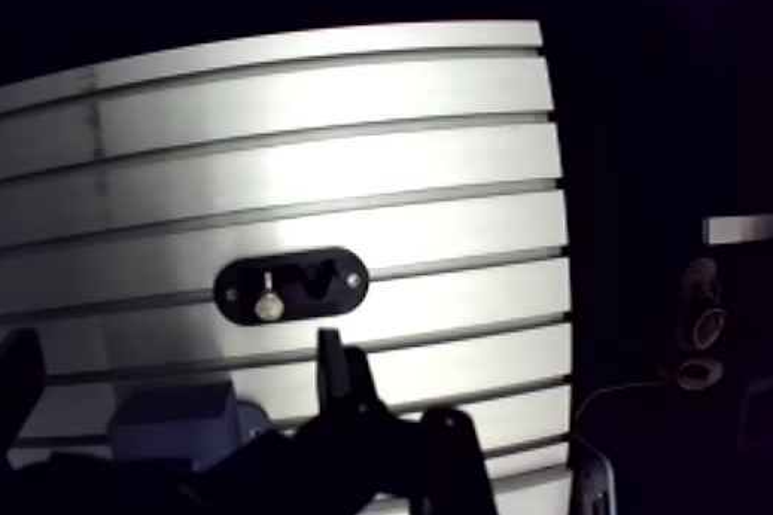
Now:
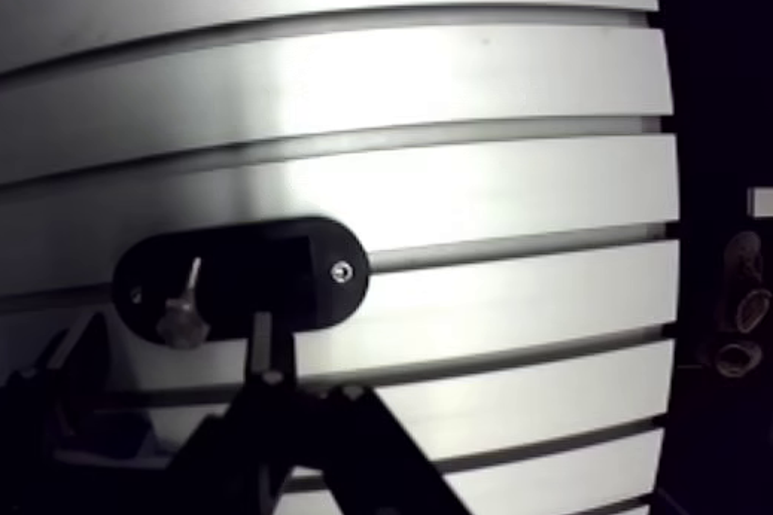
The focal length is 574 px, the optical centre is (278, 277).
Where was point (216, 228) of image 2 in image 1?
[276, 255]
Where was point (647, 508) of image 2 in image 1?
[566, 444]
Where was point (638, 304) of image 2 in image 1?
[543, 299]
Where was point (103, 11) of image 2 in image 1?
[205, 118]
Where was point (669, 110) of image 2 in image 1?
[559, 175]
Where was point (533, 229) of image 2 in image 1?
[468, 253]
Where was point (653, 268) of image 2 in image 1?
[552, 276]
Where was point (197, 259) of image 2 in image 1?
[267, 273]
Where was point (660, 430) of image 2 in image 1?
[568, 386]
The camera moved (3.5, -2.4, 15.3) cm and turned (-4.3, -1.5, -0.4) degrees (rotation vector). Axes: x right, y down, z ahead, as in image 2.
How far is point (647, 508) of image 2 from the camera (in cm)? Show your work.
Same point in image 1: (566, 444)
Lens distortion: too large to triangulate
Estimated depth ≈ 25.1 cm
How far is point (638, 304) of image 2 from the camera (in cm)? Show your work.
Same point in image 1: (543, 299)
Lens distortion: too large to triangulate
Estimated depth ≈ 22.9 cm
